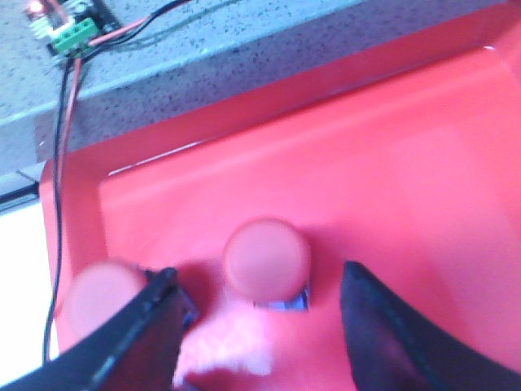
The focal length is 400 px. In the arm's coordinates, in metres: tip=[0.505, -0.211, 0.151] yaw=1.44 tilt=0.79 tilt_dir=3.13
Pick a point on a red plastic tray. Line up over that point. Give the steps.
Red plastic tray: pixel (395, 171)
Spot straight below the gripper: (294, 331)
Offset right in the image ≈ 0.069 m
Offset up in the image ≈ 0.092 m
Image right, in the arm's axes = (cos(yaw), sin(yaw)) = (cos(1.44), sin(1.44)) = (0.130, 0.991)
Image up, in the arm's axes = (-sin(yaw), cos(yaw)) = (-0.991, 0.130)
Move = offset right * image right + offset up * image up = 0.069 * (0.130, 0.991) + 0.092 * (-0.991, 0.130) = (-0.082, 0.080) m
Goal = tip + move = (0.505, -0.211) + (-0.082, 0.080) = (0.423, -0.131) m
Distance to move = sqrt((-0.082)^2 + 0.080^2) = 0.115 m
Lined up before the move (within 0.02 m)? 0.115 >= 0.02, so no
